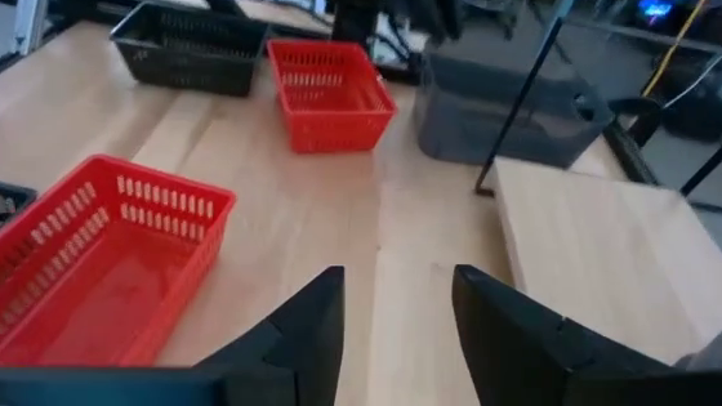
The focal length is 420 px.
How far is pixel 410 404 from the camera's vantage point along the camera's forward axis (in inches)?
10.37

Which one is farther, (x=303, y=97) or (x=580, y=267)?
(x=303, y=97)

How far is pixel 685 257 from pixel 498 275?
0.489 ft

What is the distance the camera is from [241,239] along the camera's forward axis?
33.5cm

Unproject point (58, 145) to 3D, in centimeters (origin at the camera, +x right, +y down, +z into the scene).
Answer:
(-27.6, -5.3, 37.5)

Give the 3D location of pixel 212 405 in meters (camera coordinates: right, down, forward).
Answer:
(-0.012, 0.017, 0.034)

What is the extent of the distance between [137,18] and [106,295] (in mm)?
348

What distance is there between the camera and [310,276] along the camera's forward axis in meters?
0.321

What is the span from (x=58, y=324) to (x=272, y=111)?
294mm

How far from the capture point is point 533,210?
0.351m

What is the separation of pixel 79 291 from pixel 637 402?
1.062ft

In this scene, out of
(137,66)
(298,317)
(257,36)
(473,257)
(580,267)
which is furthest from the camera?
(257,36)

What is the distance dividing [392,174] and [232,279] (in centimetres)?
19.5

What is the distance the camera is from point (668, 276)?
0.318 m

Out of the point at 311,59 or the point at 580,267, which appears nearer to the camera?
the point at 580,267

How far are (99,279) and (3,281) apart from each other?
0.054 metres

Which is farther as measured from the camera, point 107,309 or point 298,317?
point 107,309

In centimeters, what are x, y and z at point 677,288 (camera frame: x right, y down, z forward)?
(23.7, 6.4, 31.0)

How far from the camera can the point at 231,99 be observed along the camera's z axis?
475 millimetres

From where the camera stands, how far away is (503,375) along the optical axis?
77 millimetres

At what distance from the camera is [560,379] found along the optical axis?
0.059 metres

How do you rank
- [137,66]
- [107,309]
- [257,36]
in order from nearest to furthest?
[107,309] < [137,66] < [257,36]

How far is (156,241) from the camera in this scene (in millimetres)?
318
